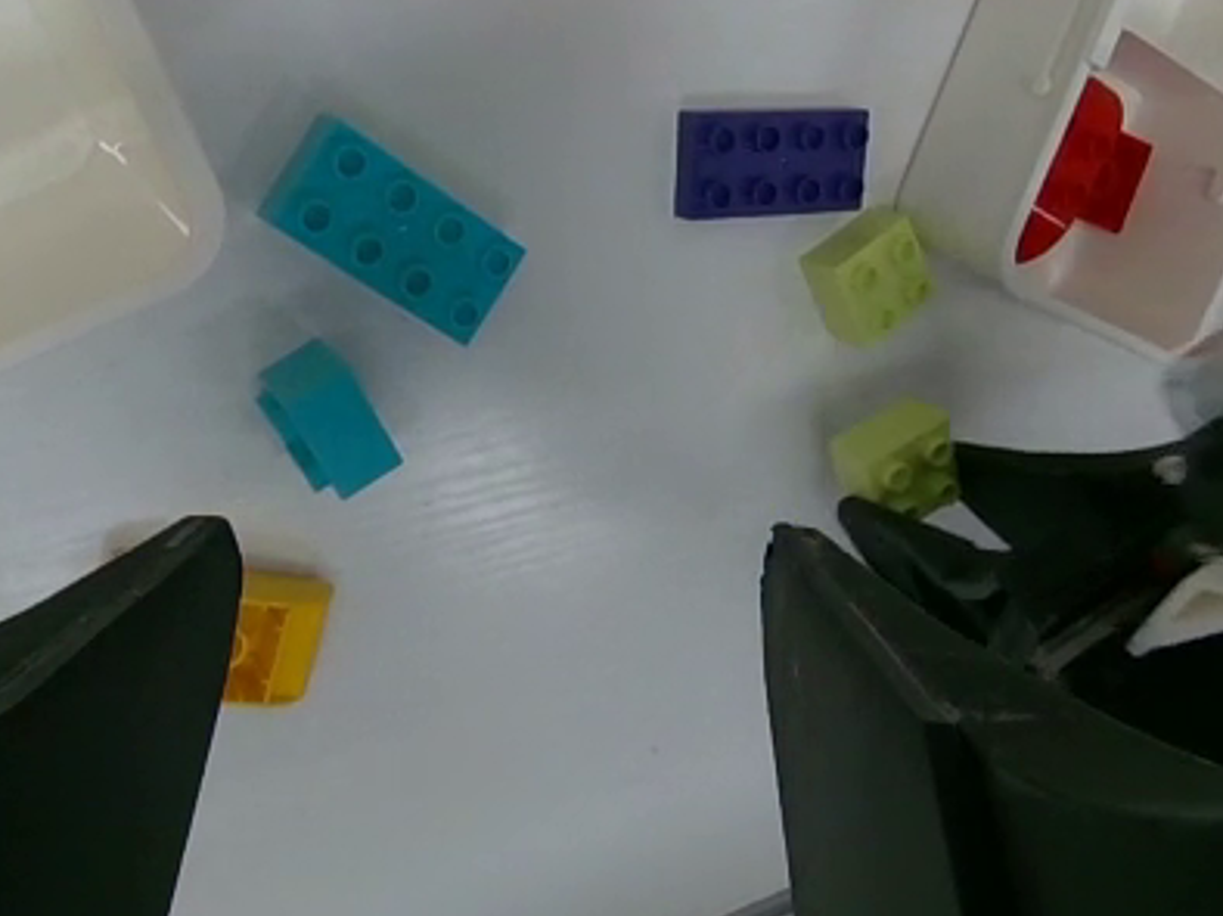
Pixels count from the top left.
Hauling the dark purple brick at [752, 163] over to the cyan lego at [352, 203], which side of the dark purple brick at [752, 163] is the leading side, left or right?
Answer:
Left
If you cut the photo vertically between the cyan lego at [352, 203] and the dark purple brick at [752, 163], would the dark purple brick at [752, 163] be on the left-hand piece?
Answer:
No
